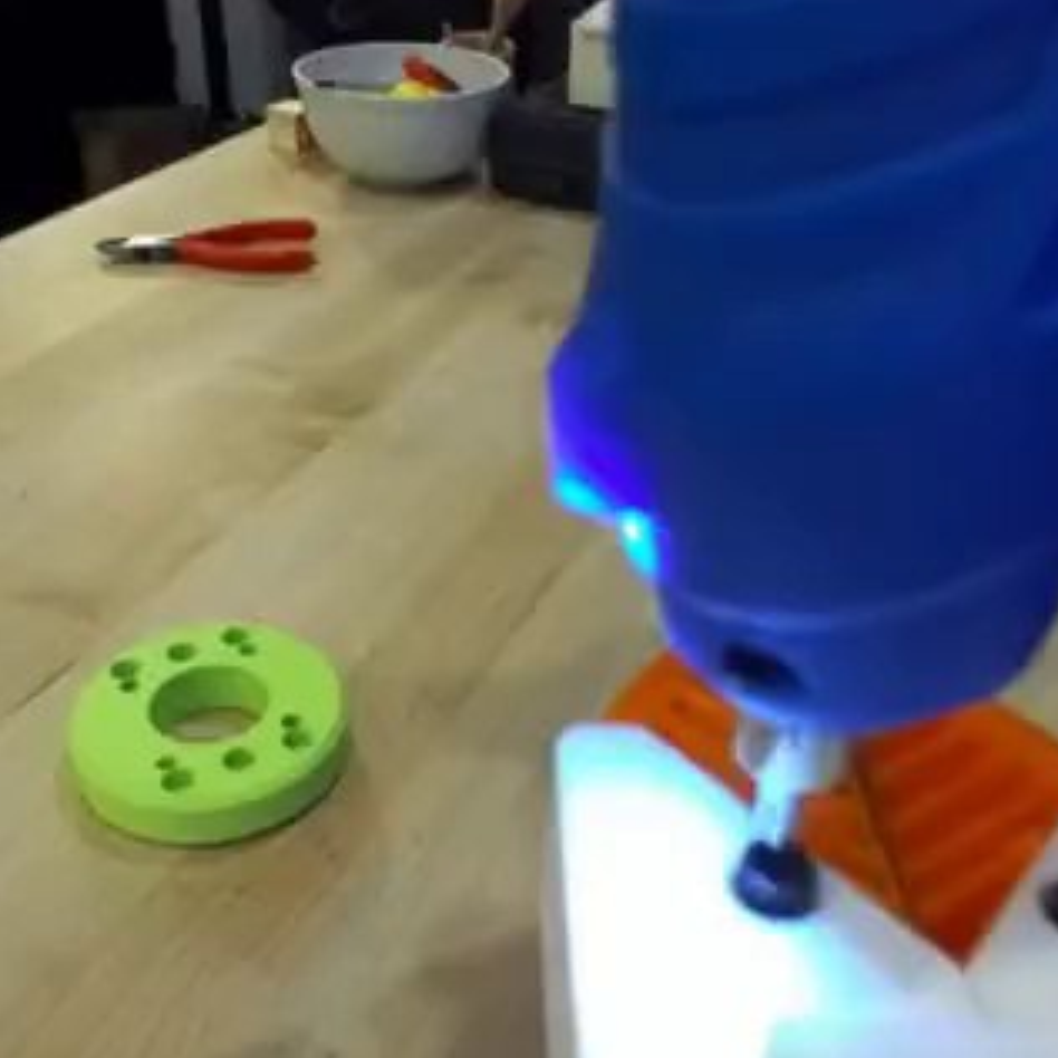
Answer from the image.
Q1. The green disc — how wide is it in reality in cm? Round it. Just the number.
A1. 9

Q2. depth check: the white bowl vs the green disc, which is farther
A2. white bowl

